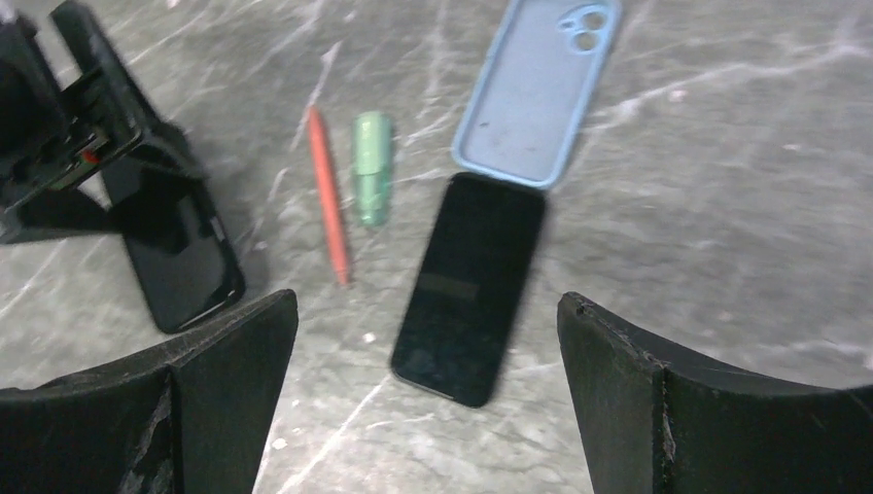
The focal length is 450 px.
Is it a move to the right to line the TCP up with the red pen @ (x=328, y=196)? no
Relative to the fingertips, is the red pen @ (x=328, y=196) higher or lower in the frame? higher
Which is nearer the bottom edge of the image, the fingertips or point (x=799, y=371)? point (x=799, y=371)
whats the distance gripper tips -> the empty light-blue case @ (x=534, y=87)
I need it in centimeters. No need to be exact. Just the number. 23
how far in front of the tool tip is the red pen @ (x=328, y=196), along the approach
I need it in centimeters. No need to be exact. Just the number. 15
